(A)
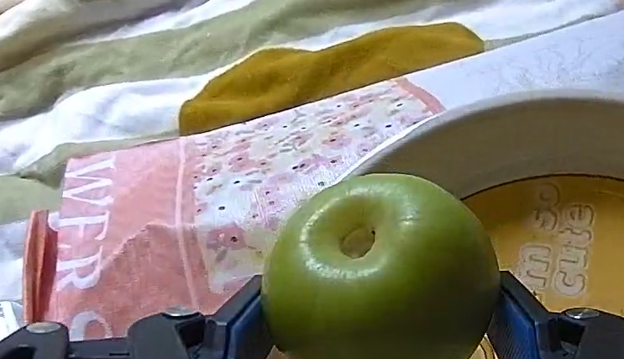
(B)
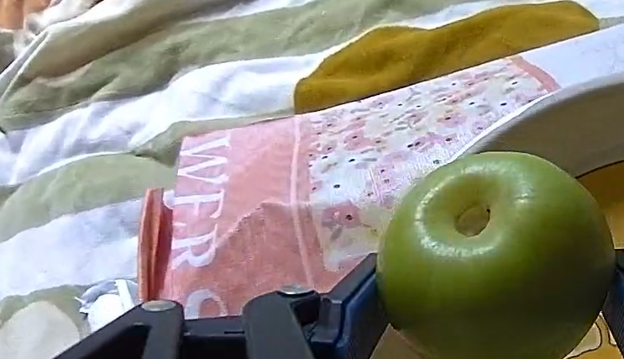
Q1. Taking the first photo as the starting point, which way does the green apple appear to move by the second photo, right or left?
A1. Right

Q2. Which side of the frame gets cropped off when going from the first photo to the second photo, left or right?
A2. Right

